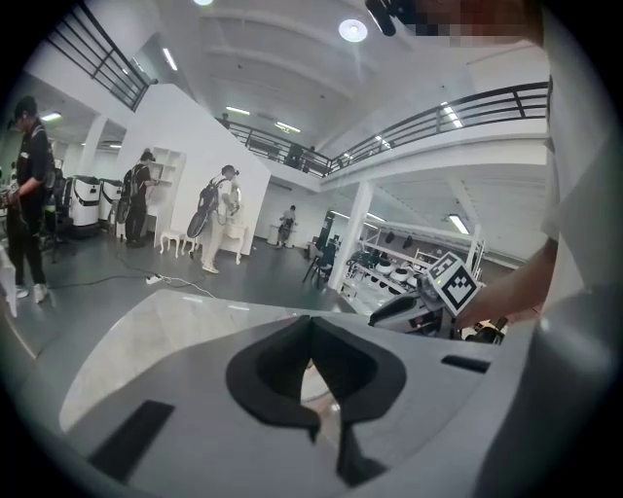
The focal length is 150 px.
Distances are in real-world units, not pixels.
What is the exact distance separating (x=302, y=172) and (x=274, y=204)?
1.545 meters

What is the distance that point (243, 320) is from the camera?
0.500m

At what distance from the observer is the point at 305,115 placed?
4.929 metres

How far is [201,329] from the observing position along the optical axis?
0.377 meters

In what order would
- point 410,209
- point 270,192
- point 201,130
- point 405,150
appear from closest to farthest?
point 405,150
point 201,130
point 410,209
point 270,192

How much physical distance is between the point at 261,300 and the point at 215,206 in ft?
5.161

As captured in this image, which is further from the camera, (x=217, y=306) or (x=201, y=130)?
(x=201, y=130)

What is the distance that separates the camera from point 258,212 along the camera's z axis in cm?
309.6

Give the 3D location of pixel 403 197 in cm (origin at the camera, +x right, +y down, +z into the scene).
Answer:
(245.2, -125.2, 338.6)

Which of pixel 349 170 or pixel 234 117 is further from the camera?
pixel 234 117

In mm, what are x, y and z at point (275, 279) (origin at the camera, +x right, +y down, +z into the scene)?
(-654, 655, 2715)

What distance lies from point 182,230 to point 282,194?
354.5 centimetres

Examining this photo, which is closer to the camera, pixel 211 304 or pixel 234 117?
pixel 211 304

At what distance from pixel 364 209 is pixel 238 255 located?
8.756 ft

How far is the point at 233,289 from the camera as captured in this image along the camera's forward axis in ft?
6.312

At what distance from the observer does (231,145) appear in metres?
2.504

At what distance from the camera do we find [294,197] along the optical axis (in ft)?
17.505

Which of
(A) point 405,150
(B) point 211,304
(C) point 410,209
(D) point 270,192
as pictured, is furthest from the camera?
(D) point 270,192

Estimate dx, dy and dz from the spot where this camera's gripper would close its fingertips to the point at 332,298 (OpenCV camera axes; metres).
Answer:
(0.412, 0.951, 2.564)

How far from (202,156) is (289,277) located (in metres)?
3.154

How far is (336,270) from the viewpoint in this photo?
2.985 m

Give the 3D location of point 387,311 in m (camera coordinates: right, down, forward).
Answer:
(0.147, 0.126, 0.245)

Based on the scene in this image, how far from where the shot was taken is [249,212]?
3.032 metres

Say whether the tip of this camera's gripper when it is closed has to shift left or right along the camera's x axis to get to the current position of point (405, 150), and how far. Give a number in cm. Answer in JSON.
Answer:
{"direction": "right", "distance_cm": 142.7}

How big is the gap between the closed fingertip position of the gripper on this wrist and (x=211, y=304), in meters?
0.603

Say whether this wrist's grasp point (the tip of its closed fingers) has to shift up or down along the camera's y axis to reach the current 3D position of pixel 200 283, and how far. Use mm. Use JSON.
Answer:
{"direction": "down", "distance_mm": 474}

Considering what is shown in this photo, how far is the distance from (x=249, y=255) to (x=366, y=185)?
10.111 feet
